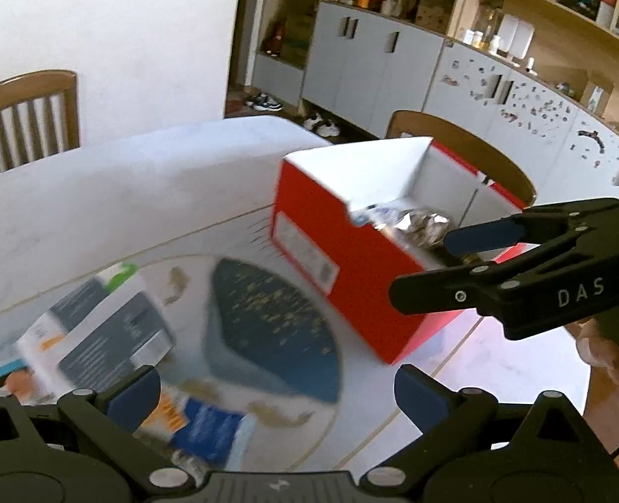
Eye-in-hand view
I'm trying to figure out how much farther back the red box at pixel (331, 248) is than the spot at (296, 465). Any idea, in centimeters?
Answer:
10.9 centimetres
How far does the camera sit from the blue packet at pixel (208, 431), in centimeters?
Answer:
23.2 centimetres
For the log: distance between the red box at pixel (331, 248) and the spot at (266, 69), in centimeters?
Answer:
298.3 centimetres
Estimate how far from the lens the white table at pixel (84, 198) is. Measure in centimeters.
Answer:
42.3 centimetres
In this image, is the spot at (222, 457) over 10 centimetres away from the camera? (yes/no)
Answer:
yes
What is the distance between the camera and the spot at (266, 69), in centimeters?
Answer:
287.3 centimetres
